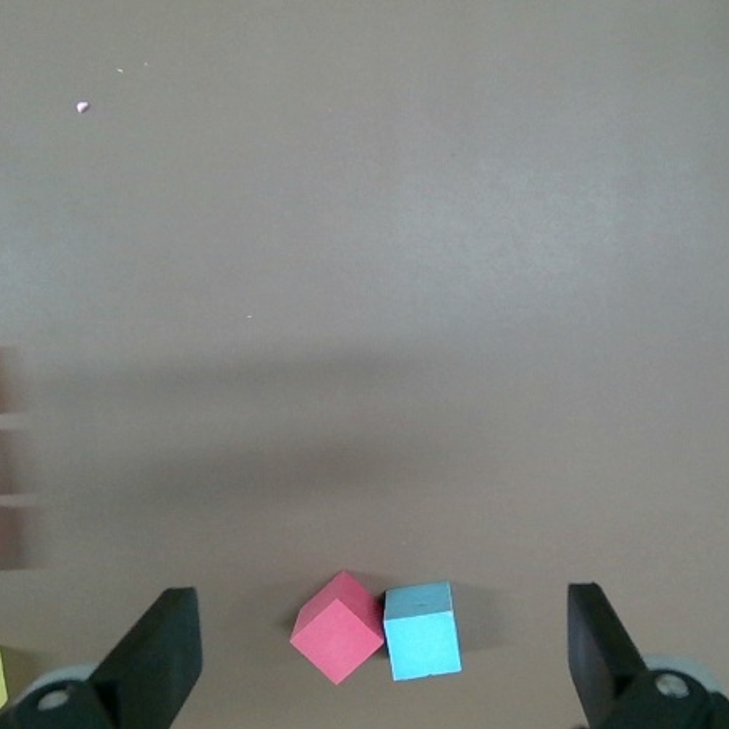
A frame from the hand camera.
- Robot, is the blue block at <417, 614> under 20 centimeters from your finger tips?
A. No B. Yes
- A
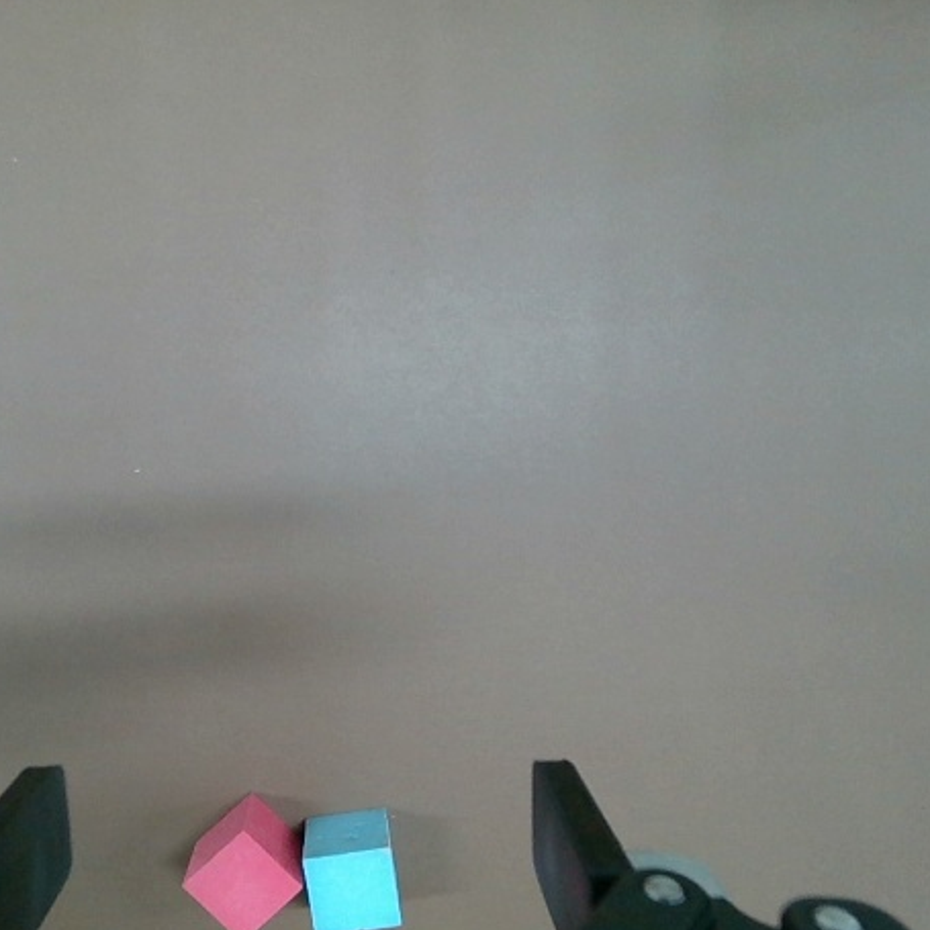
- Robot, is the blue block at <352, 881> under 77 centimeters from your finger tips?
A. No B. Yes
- B
